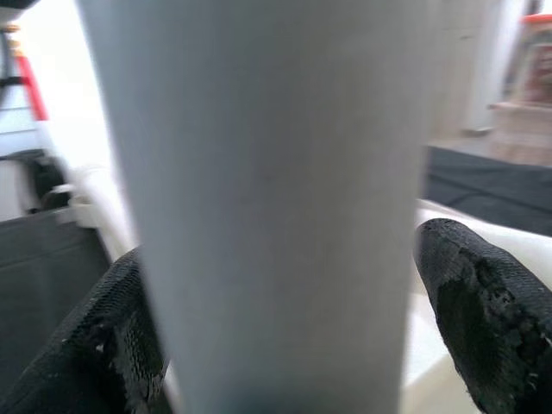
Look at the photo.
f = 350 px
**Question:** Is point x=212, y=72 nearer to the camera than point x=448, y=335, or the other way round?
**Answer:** Point x=212, y=72.

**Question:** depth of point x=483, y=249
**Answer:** 72 mm.

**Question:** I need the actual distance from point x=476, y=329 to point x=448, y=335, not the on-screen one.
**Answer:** 10 mm.

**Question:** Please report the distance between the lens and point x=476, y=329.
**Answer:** 67 mm.

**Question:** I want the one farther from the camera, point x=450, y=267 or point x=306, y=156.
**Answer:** Point x=450, y=267.

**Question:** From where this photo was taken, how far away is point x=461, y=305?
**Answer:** 72 mm.

